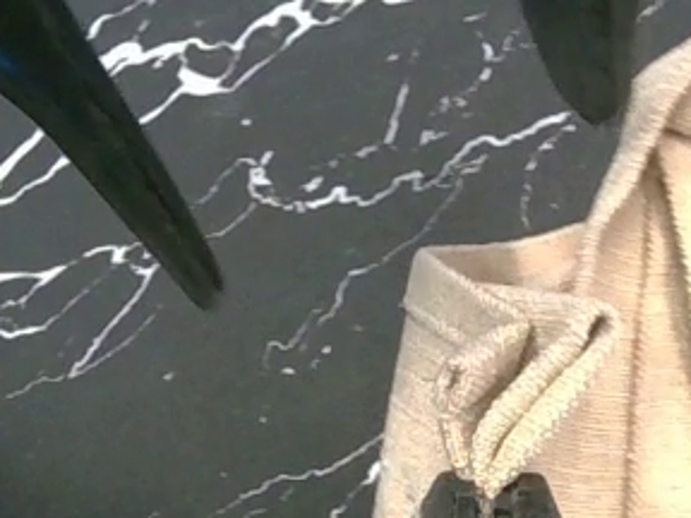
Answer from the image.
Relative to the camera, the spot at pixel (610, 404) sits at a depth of 0.169 m.
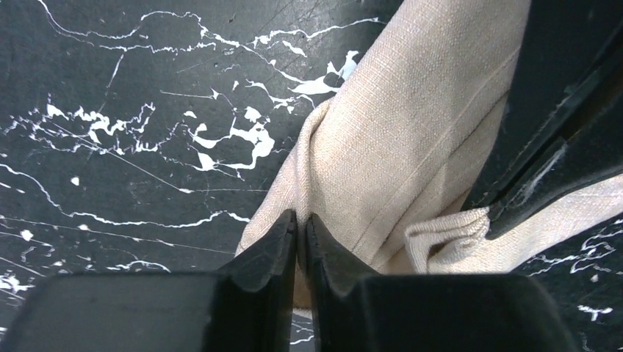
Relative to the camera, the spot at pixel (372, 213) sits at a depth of 0.146 m.
